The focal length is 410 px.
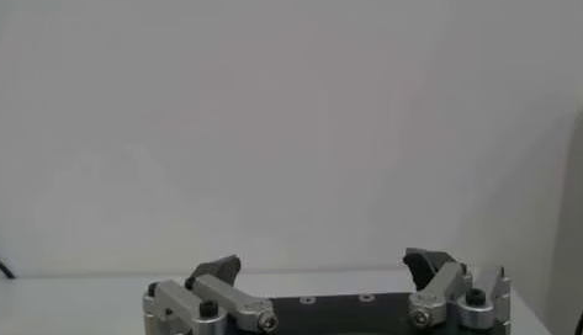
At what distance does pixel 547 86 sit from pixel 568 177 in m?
0.123

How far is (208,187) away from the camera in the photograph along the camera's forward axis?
22.88 inches

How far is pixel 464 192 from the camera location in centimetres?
54.5

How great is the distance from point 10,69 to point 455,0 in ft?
1.985

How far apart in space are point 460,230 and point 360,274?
0.151 metres

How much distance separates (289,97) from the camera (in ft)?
1.776

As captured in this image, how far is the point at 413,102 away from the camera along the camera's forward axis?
525 millimetres

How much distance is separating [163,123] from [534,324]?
0.510 m

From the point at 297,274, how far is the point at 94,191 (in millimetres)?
321

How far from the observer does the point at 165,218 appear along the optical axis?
59.8 cm

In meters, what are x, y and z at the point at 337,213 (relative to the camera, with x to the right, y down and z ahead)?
(0.064, 0.065, 0.571)

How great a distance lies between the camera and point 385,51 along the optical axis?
514 mm

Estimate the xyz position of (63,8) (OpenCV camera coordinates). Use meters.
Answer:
(-0.305, -0.214, 0.546)

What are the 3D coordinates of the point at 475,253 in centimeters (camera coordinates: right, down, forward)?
(25.8, 12.0, 56.2)

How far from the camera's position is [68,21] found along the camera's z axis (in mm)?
549

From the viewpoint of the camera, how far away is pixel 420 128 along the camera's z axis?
1.745ft

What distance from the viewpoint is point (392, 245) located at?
0.574 metres

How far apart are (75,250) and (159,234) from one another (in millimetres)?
138

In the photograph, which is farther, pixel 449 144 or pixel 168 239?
pixel 168 239

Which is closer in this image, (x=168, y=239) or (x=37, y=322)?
(x=37, y=322)

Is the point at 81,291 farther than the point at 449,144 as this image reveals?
Yes
